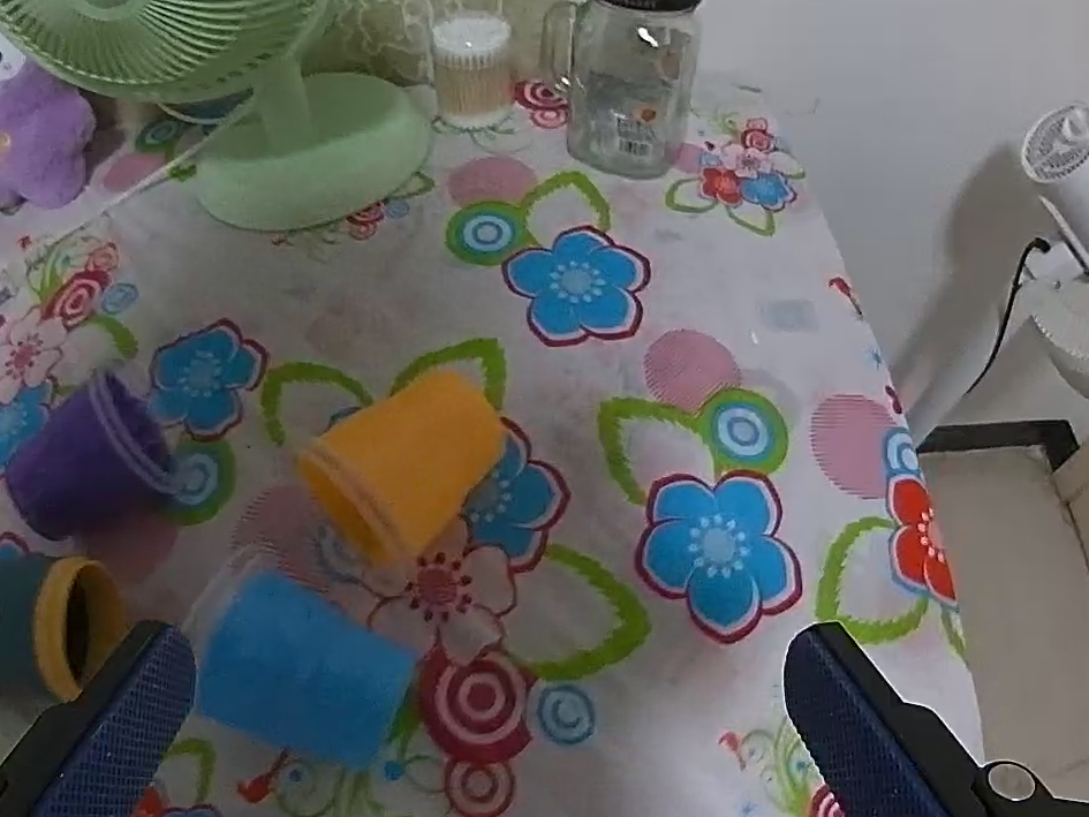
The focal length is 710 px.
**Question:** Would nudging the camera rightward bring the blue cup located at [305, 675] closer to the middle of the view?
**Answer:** no

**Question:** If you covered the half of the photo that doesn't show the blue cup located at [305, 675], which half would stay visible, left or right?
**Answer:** left

